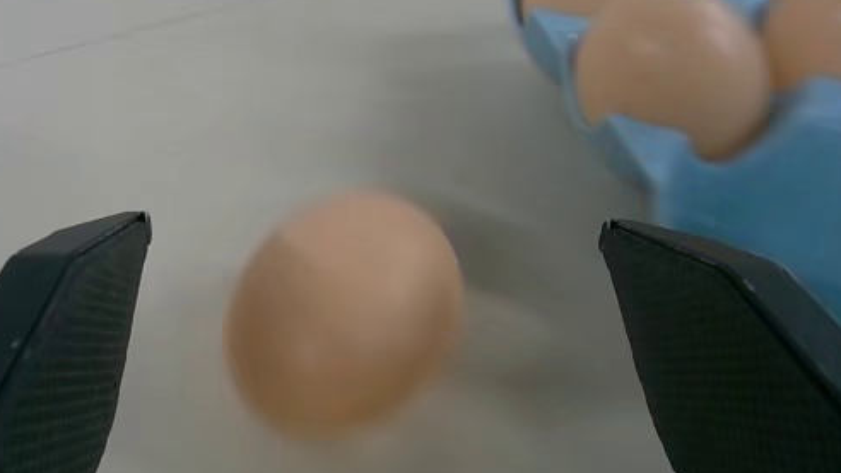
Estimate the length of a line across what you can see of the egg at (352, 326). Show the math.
Physical size ≈ 3.8 cm
Edges: (276, 231), (409, 397)
Apparent size = √((409 − 276)² + (397 − 231)²) = 213 px
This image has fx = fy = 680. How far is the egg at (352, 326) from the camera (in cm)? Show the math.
Depth = focal length × physical size ÷ apparent size = 680 × 3.8 ÷ 213 = 12.1 cm
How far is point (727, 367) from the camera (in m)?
0.070
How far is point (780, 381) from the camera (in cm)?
6.3
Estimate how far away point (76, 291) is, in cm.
7.3
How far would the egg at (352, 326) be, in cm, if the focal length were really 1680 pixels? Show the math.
Depth = focal length × physical size ÷ apparent size = 1680 × 3.8 ÷ 213 = 30.0 cm
